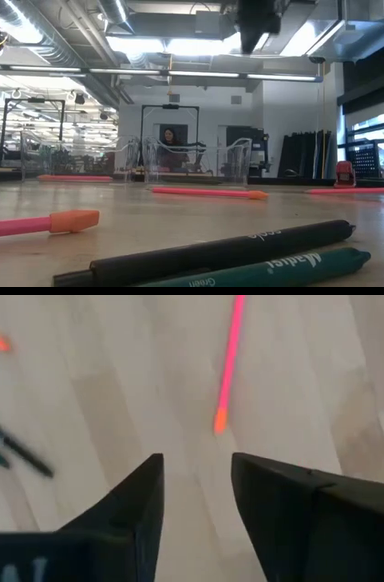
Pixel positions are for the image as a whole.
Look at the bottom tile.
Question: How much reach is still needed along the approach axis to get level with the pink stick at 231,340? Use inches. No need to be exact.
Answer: 8

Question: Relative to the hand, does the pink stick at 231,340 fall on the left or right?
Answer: right

